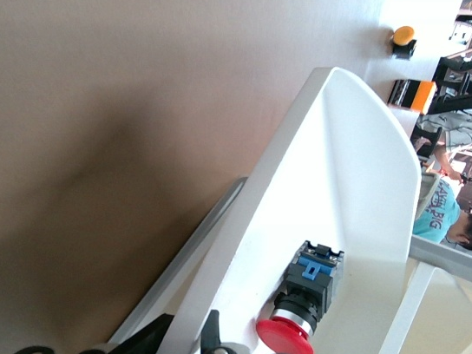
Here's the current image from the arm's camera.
By how much, and which way, is the red cap off to the side of the gripper?
Right: 58mm

Tell me whether the jaws would still fall short of the red cap once pushed 30mm along their axis. Answer yes or no.
Yes

in my own camera frame should I move up or down so I'm pointing straight at the red cap
Down

